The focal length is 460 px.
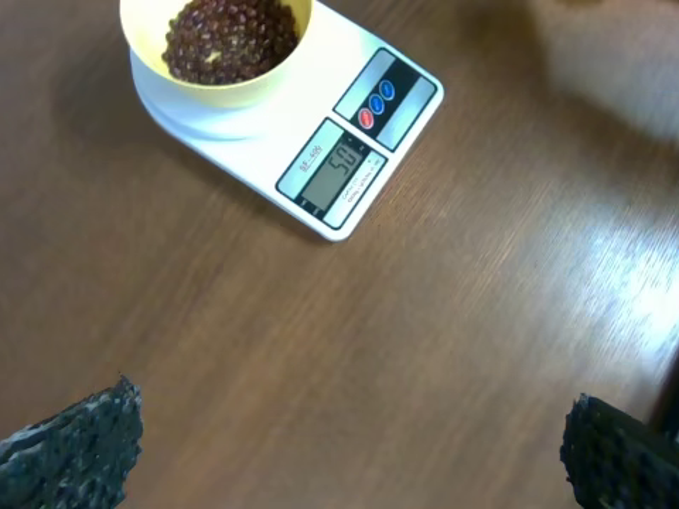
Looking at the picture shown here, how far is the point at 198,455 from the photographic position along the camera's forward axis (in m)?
0.307

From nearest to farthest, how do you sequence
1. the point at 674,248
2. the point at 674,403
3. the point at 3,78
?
the point at 674,403
the point at 674,248
the point at 3,78

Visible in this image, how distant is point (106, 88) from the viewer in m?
0.369

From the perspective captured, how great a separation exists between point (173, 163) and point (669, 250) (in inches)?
15.28

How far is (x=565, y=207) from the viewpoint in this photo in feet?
1.145

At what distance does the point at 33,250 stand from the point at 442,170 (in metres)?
0.308

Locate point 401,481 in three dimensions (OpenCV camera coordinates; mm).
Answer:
(41, 152, 304)

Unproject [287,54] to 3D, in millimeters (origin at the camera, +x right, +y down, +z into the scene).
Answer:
(-36, -139, 321)

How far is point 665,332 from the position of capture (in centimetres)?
32.8

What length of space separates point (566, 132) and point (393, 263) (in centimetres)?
18.1

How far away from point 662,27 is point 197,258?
440 millimetres

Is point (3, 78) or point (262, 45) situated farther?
point (3, 78)

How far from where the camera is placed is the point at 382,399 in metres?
0.316

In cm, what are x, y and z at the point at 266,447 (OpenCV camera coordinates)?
(-4.9, 12.9, 30.9)

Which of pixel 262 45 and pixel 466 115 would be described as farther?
pixel 466 115

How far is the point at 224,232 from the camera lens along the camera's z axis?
1.123 feet

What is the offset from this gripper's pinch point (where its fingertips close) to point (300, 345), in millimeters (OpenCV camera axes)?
(-30, 30, 229)

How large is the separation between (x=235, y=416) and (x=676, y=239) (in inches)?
14.02

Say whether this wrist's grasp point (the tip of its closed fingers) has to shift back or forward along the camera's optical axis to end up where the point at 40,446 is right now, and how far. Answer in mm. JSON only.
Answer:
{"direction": "back", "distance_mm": 25}

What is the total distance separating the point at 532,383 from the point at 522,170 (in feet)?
0.533

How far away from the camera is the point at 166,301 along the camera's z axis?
0.331 m

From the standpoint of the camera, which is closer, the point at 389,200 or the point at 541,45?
the point at 389,200

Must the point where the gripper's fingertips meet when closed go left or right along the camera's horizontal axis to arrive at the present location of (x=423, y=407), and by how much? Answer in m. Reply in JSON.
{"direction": "right", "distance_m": 0.055}

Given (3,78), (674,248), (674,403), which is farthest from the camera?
(3,78)

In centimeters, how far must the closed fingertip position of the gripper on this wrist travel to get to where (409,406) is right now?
23.6

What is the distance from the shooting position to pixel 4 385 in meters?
0.318

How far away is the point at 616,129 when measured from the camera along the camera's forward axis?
1.197ft
